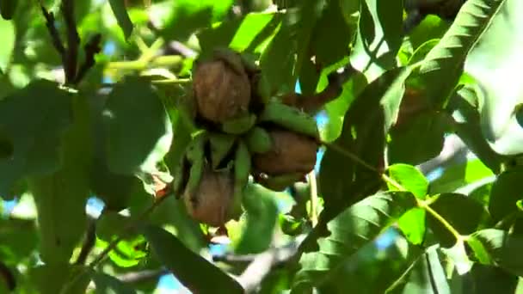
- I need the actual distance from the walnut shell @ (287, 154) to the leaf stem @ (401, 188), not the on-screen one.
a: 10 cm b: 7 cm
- b
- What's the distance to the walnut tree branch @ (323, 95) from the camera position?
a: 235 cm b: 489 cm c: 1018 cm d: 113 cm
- d
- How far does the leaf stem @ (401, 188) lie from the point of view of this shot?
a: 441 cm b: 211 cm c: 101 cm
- c
